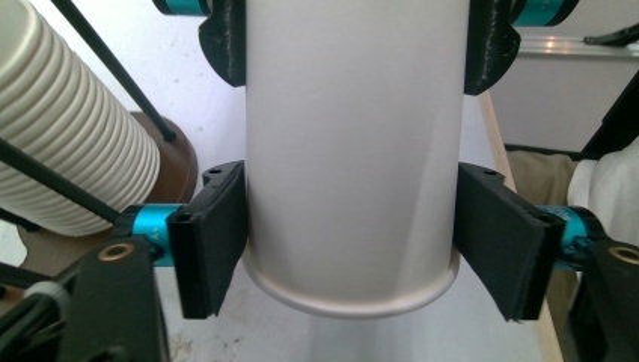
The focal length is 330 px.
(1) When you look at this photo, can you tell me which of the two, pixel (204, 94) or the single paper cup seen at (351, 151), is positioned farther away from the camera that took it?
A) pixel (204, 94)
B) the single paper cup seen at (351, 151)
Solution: A) pixel (204, 94)
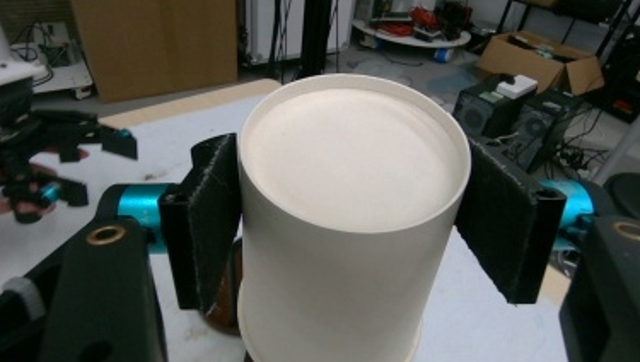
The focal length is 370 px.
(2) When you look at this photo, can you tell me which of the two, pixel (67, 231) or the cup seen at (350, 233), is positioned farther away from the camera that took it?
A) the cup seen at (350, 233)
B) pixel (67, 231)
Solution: B) pixel (67, 231)
